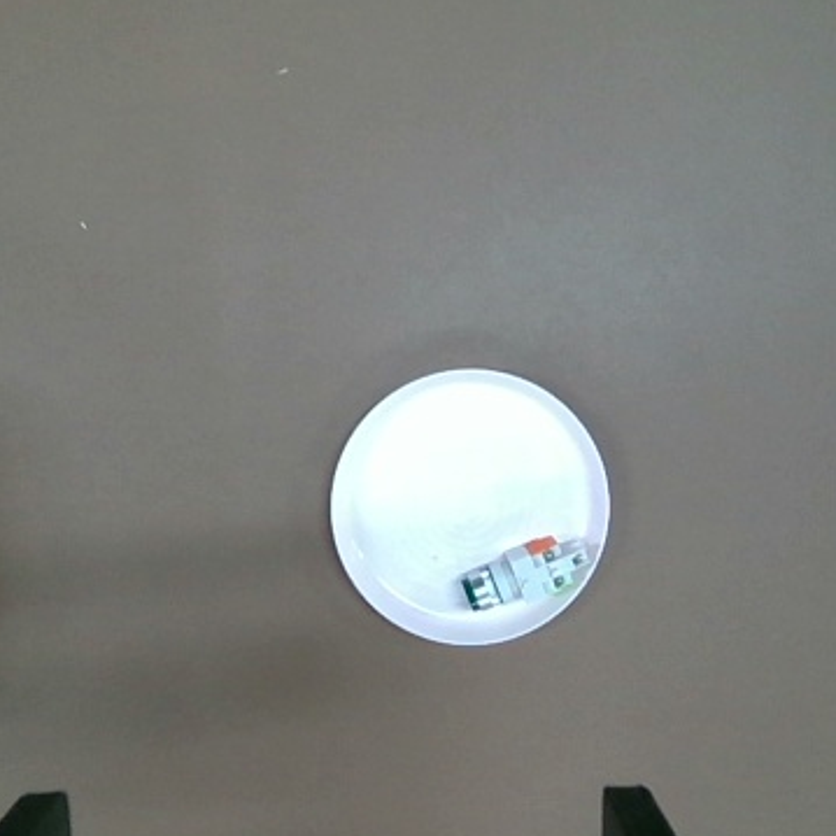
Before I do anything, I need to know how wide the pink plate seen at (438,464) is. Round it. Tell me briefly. Approximately 0.19 m.
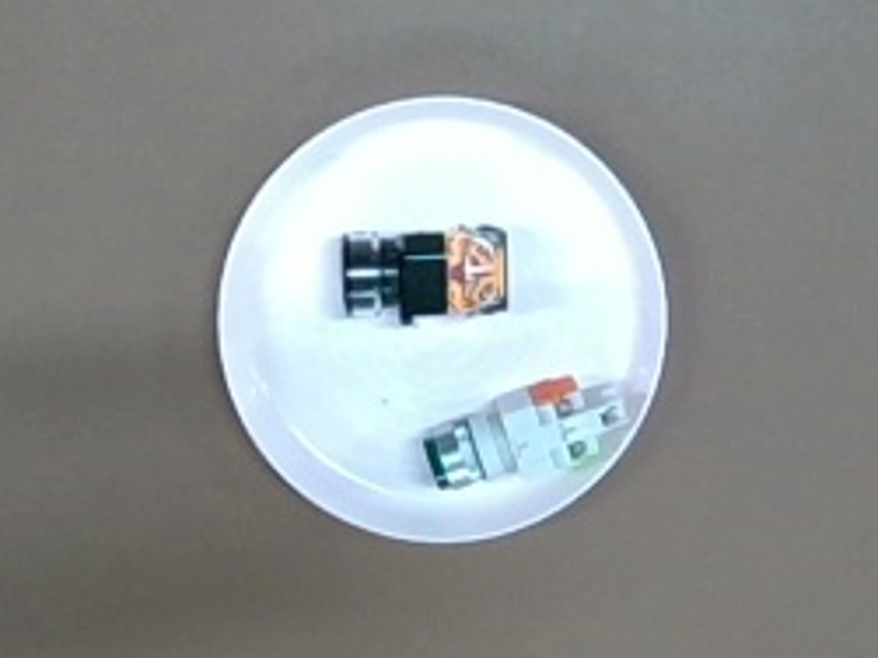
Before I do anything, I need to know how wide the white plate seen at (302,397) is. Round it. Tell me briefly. Approximately 0.19 m.
